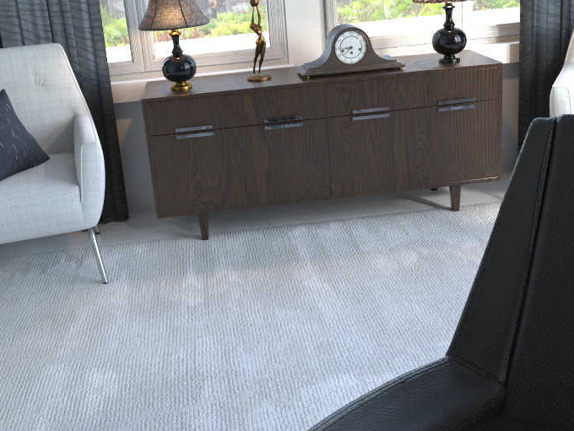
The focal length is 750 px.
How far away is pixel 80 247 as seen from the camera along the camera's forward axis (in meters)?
3.07

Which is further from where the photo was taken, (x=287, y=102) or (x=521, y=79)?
(x=521, y=79)

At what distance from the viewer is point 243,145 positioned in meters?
2.88

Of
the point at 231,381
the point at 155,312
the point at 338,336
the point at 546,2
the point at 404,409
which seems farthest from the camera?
the point at 546,2

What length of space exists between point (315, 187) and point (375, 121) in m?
0.35

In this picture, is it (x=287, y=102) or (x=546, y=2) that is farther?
(x=546, y=2)

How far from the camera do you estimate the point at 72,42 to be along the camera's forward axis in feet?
9.97

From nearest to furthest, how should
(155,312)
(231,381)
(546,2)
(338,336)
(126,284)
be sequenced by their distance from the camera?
1. (231,381)
2. (338,336)
3. (155,312)
4. (126,284)
5. (546,2)

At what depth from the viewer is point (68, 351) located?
2276 millimetres

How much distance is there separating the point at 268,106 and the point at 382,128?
18.2 inches

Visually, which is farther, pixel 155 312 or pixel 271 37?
pixel 271 37

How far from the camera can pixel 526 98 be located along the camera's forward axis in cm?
332

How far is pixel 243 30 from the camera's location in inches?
127

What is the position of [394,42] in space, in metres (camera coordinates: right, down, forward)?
(0.48, -0.77, 3.30)

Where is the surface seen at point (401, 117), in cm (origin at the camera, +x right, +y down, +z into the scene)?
(45, -38, 292)

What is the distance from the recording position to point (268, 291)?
2562mm

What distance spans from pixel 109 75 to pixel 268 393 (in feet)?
5.47

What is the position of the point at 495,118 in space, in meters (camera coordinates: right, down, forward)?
(0.82, -0.38, 2.97)

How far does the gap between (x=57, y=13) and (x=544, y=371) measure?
2390 mm

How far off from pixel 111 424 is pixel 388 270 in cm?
114

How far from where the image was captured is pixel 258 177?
2935mm

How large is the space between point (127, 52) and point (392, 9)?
1.18 meters

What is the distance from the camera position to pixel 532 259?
129cm
